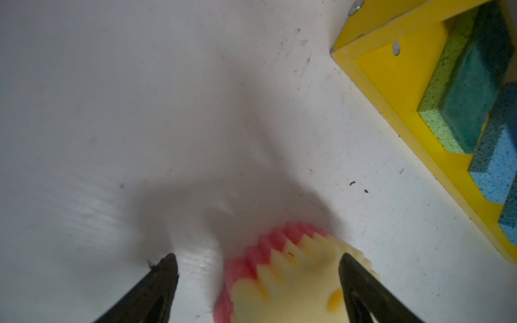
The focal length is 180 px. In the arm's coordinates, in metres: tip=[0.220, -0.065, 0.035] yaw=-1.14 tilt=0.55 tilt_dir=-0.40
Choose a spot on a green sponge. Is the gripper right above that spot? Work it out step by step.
Green sponge: pixel (462, 91)
Going straight down, the gripper lands at: (237, 235)
Offset right in the image ≈ 0.183 m
Offset up in the image ≈ 0.095 m
Image right, in the arm's axes = (cos(yaw), sin(yaw)) = (cos(-1.14), sin(-1.14)) = (0.418, -0.909)
Image up, in the arm's axes = (-sin(yaw), cos(yaw)) = (0.909, 0.418)
Move = offset right × image right + offset up × image up = 0.183 × (0.418, -0.909) + 0.095 × (0.909, 0.418) = (0.163, -0.127) m
Goal = tip + move = (0.220, -0.065) + (0.163, -0.127) = (0.383, -0.192) m
Distance to move = √(0.163² + (-0.127)²) = 0.207 m
Lined up (within 0.02 m)? 0.207 ≥ 0.02, so no
